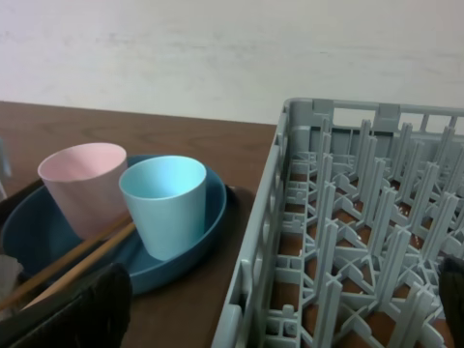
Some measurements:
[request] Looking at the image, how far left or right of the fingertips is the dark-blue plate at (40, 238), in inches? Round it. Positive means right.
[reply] -9
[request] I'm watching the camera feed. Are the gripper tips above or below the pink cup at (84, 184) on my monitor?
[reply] below
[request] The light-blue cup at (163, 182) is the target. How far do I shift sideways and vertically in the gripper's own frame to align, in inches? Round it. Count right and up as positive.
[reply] (-5, -3)
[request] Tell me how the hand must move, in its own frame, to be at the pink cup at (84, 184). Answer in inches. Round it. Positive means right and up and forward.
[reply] (-7, -2, 7)
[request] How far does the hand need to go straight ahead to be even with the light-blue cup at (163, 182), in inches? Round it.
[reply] 8
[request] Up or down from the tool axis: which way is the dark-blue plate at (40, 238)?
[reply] down
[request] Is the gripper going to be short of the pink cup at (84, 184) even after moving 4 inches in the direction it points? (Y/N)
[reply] Y
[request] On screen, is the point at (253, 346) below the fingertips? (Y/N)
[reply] Y
